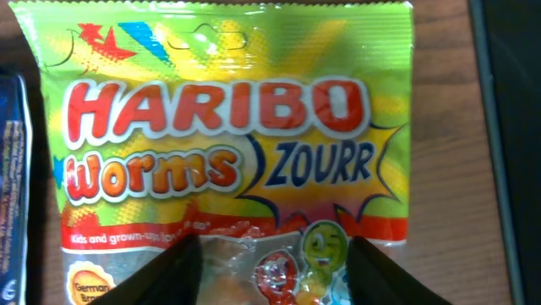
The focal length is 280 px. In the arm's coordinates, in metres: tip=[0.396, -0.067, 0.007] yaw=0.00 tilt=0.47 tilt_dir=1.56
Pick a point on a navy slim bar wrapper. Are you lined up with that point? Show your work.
Navy slim bar wrapper: pixel (15, 127)
Spot straight below the gripper: (270, 250)
Error right in the image ≈ -0.094 m
Error up in the image ≈ 0.042 m
Image right, in the arm's axes = (cos(yaw), sin(yaw)) = (cos(0.00), sin(0.00)) = (1.000, 0.000)
Image up, in the arm's axes = (-sin(yaw), cos(yaw)) = (0.000, 1.000)
Move = error right × image right + error up × image up = -0.094 × (1.000, 0.000) + 0.042 × (0.000, 1.000) = (-0.094, 0.042) m
New position = tip + move = (0.396, -0.067) + (-0.094, 0.042) = (0.302, -0.025) m
Distance to move = √((-0.094)² + 0.042²) = 0.103 m
Lined up (within 0.02 m)? 0.103 ≥ 0.02, so no
